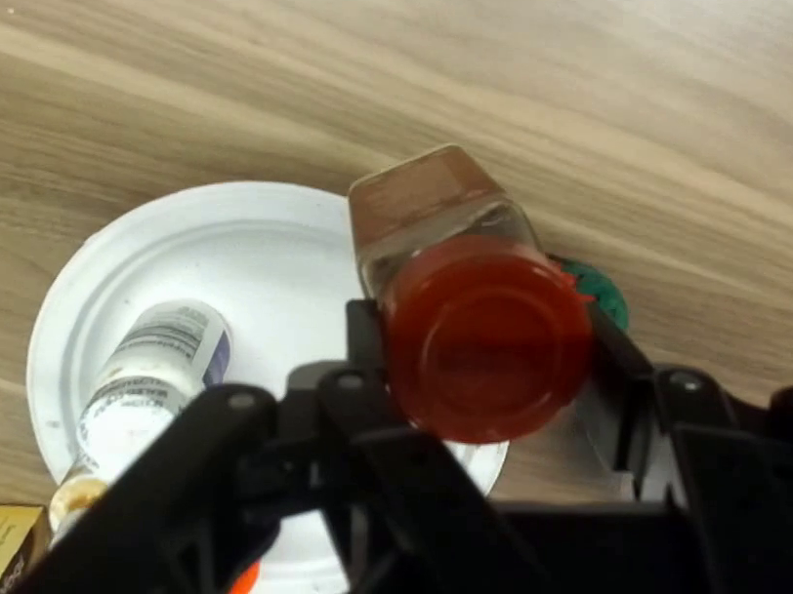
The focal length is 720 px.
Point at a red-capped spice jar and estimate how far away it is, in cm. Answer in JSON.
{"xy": [482, 304], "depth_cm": 14.6}
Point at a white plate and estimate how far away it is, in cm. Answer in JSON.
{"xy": [239, 246], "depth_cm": 31.4}
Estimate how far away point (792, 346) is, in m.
0.329
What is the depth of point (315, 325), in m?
0.329
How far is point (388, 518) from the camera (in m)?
0.089
